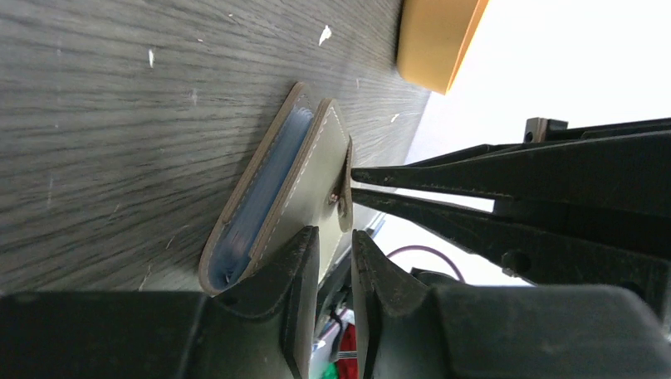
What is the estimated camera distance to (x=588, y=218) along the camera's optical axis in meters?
0.12

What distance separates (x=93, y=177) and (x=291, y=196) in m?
0.06

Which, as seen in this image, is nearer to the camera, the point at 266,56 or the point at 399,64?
the point at 266,56

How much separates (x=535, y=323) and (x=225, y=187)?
9.8 cm

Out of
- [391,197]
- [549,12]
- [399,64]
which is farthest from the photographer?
[549,12]

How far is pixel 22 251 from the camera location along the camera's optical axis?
6.1cm

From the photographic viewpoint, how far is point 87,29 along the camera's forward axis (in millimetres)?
57

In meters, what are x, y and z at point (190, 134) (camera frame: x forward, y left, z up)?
(0.089, 0.036, 0.014)

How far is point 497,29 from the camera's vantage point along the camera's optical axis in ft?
1.89

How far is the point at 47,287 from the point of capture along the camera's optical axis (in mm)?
68

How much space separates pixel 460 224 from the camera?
13.6 centimetres

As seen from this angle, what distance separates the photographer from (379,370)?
0.06m

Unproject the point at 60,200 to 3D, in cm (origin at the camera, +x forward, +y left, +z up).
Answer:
(6.3, 4.9, -0.2)

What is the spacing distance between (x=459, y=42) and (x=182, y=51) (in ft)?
0.59

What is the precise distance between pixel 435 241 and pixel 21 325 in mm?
715

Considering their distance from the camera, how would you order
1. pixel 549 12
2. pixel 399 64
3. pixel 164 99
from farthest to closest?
pixel 549 12 → pixel 399 64 → pixel 164 99

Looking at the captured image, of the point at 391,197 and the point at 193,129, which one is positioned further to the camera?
the point at 391,197

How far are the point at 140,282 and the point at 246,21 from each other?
0.07m

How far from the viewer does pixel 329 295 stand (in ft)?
1.15

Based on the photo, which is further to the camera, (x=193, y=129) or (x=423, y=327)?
(x=193, y=129)

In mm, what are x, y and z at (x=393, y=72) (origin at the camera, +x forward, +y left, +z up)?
(276, -44, 90)

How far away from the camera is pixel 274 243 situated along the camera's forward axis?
0.383ft

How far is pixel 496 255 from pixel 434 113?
548 mm
